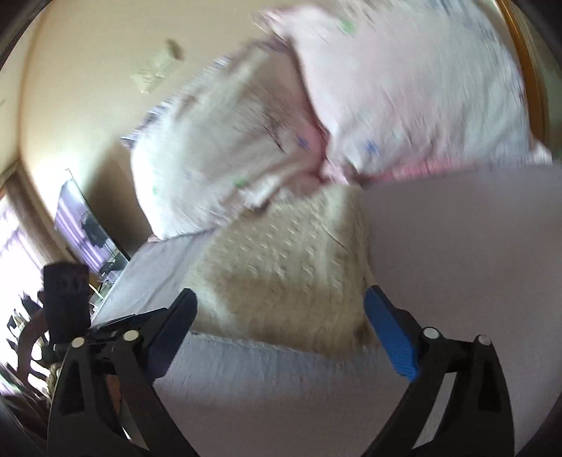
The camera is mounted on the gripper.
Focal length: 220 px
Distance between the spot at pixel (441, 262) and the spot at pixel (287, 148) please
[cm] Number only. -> 28
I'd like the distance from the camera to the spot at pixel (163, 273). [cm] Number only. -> 47
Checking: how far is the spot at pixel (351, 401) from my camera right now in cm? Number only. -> 13
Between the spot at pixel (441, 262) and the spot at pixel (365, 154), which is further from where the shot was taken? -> spot at pixel (365, 154)
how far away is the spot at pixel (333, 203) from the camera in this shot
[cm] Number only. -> 25
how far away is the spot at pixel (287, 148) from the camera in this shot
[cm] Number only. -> 35
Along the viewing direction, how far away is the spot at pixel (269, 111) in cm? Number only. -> 33
